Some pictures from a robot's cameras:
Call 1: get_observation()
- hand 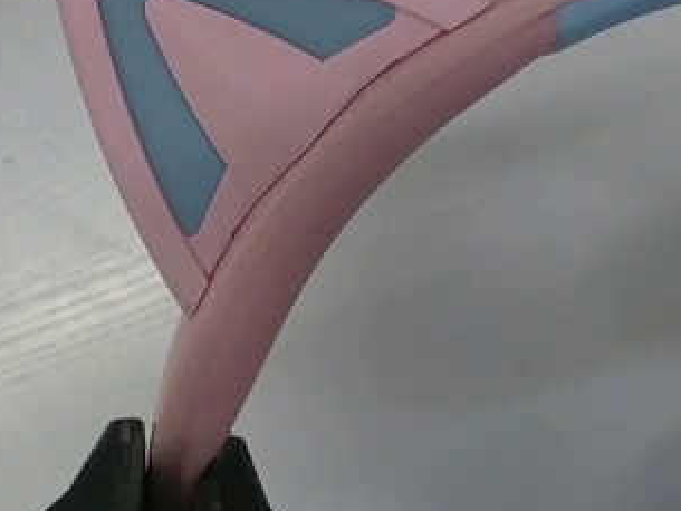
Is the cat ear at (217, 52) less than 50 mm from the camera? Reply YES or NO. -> NO
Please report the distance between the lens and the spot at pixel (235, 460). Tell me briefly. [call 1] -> Looks like 121 mm.
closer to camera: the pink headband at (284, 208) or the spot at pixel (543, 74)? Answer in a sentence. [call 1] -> The pink headband at (284, 208) sits closer.
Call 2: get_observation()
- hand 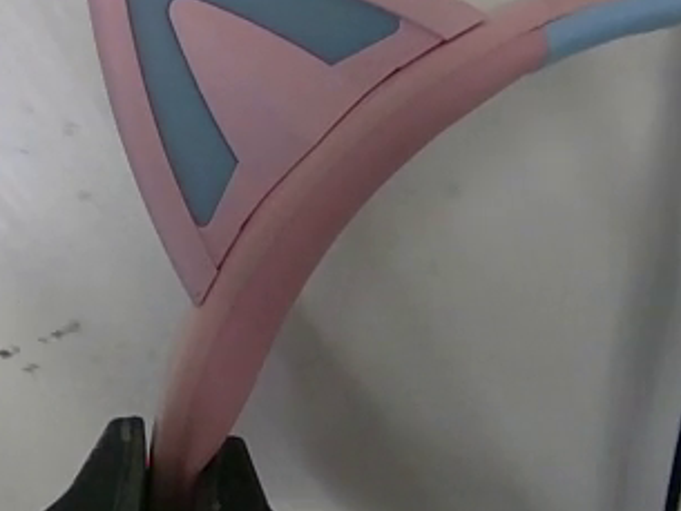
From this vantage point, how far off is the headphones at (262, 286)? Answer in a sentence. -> It's 122 mm away.
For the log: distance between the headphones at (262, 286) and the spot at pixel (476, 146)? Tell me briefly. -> Straight line: 77 mm.
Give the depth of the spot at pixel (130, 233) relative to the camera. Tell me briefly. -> Around 185 mm.
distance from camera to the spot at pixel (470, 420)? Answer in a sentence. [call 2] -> It's about 199 mm away.
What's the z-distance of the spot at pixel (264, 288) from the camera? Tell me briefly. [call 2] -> Approximately 122 mm.
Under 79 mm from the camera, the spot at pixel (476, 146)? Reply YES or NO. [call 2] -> NO
